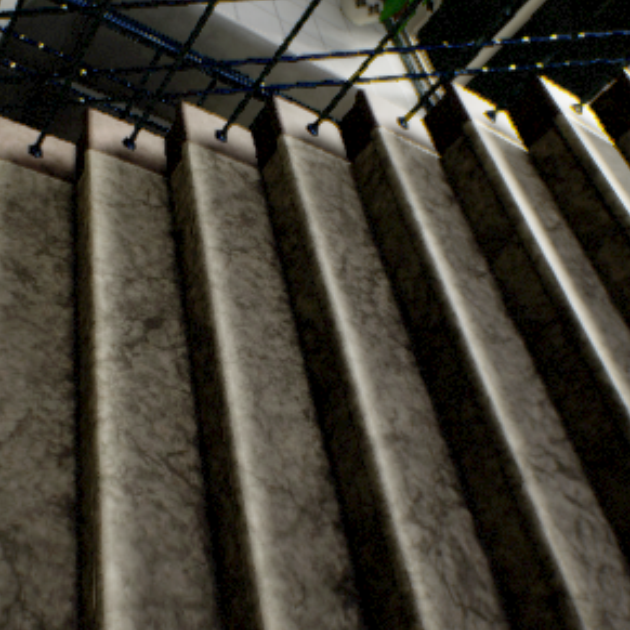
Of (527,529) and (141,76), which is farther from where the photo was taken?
(141,76)

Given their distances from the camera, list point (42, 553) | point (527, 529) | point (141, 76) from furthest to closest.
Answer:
1. point (141, 76)
2. point (527, 529)
3. point (42, 553)

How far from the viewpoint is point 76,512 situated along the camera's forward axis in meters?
1.69

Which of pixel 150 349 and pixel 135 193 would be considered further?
pixel 135 193

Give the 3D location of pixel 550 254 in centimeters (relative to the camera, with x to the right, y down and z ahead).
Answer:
(70, -18, 230)

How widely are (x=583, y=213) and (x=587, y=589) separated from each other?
1.35 metres

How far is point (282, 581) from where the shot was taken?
1.56 m

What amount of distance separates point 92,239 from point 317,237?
70 centimetres

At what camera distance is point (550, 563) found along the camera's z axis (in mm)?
1648

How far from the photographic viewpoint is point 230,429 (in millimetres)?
1736

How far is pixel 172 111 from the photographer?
9.42ft

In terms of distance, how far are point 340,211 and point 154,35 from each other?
93 cm

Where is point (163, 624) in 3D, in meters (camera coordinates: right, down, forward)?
(-0.34, 0.70, 1.49)

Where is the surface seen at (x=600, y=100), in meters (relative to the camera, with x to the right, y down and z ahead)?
(1.08, -0.83, 3.00)

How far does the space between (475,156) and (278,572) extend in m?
1.67

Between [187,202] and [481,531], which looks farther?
[187,202]

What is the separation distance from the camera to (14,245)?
81.9 inches

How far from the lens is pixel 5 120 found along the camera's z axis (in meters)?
2.40

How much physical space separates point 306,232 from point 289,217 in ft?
0.59

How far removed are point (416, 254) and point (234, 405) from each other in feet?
2.72

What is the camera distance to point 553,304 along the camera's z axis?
7.25 feet

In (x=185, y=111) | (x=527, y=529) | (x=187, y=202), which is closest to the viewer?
(x=527, y=529)

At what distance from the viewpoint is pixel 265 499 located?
1667mm
